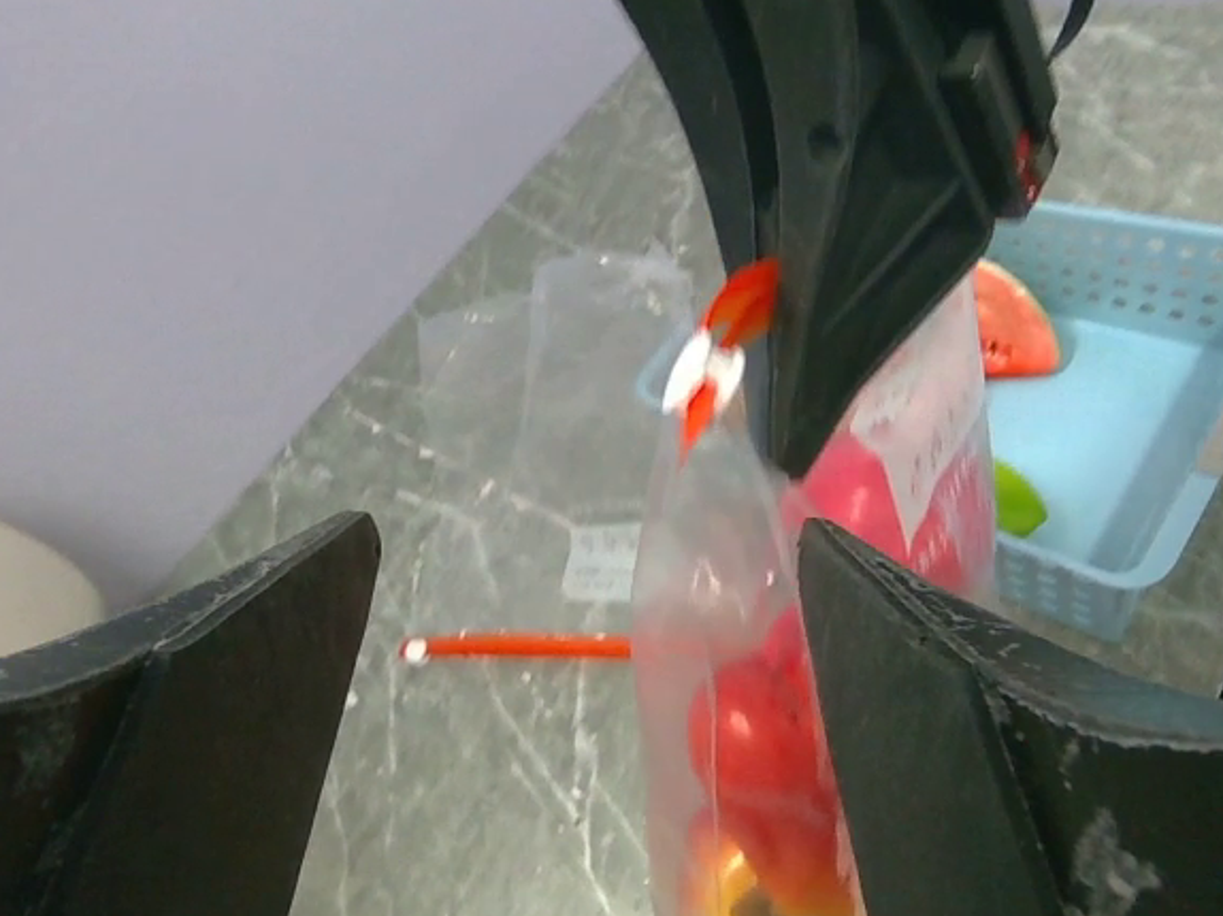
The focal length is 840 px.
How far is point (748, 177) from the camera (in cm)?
18.4
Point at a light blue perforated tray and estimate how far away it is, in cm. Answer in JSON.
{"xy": [1177, 314], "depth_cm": 46.4}
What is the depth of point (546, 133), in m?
0.890
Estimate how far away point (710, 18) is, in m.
0.165
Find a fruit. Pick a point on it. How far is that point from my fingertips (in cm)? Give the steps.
Where the fingertips would meet: at (625, 543), depth ≈ 14.9 cm
Fruit: at (1019, 346), depth ≈ 49.2 cm
Ahead = object depth − fingertip depth = 49.2 − 14.9 = 34.3 cm
Right of the fingertips ≈ 23.7 cm
Down from the fingertips ≈ -7.3 cm
Straight-line distance = √(ahead² + right² + down²) = √(34.3² + 23.7² + (-7.3)²) = 42.3 cm
